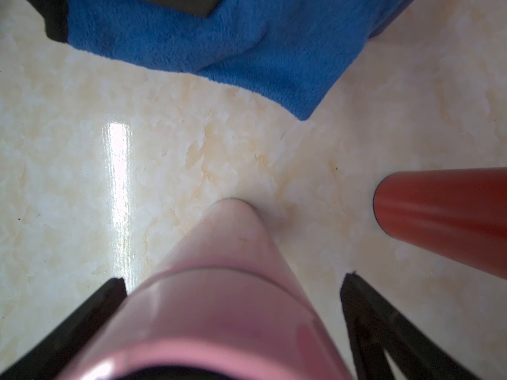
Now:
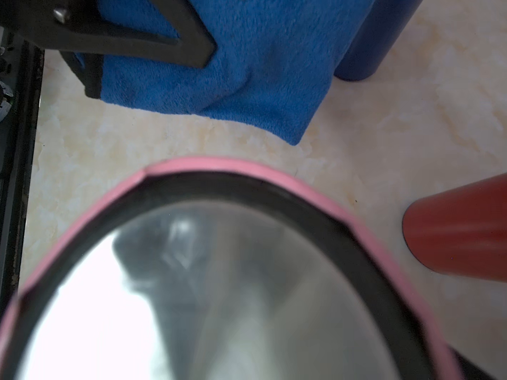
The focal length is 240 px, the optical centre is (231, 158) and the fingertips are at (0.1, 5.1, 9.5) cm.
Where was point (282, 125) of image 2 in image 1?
[294, 97]
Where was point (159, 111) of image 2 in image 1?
[146, 66]
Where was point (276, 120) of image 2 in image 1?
[288, 91]
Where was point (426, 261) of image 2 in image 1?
[386, 228]
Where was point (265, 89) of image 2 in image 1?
[280, 52]
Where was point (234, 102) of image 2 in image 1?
[240, 63]
